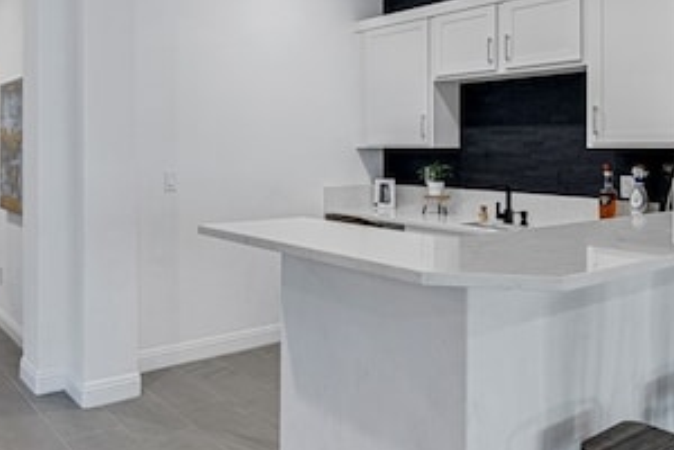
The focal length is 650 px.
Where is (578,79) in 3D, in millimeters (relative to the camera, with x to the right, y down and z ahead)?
(1348, -856, 4019)

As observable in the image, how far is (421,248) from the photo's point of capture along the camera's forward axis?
169 cm

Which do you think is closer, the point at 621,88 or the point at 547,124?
the point at 621,88

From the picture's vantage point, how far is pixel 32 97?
3.18m

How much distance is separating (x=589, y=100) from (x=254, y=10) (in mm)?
2013

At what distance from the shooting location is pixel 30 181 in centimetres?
327

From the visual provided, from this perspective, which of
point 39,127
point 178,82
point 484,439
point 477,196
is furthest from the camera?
point 477,196

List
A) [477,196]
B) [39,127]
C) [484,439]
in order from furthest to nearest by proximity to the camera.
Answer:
[477,196] → [39,127] → [484,439]

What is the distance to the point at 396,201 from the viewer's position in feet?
16.3

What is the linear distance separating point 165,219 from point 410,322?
7.75 ft

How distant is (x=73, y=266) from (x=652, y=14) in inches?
124

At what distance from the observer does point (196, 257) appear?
13.1 feet

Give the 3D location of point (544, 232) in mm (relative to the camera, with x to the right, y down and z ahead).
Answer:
(597, 11, 2121)

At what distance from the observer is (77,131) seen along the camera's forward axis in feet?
10.3

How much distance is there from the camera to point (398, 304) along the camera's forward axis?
1806 mm

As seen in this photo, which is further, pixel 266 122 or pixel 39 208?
pixel 266 122

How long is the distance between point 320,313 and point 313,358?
0.49ft

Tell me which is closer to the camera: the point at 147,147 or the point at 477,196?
the point at 147,147

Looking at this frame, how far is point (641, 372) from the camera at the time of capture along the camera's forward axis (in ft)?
7.42

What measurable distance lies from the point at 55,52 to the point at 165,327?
1721 millimetres

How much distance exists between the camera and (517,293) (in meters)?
1.76

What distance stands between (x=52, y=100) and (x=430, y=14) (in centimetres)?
245

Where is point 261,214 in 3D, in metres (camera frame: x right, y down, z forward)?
(-0.52, -0.07, 4.32)
